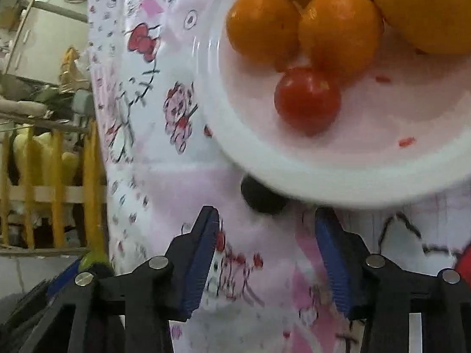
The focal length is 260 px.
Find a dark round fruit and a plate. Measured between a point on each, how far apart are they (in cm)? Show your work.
Dark round fruit: at (262, 197), depth ≈ 13.1 cm
Plate: at (362, 177), depth ≈ 9.6 cm
Offset in the image plane ≈ 4.1 cm
Depth offset = 13.1 - 9.6 = 3.5 cm
Total distance = √(offset in the image plane² + depth offset²) = √(4.1² + 3.5²) = 5.4 cm
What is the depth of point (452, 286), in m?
0.057
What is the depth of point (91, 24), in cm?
30.0
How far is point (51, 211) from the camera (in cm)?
117.7
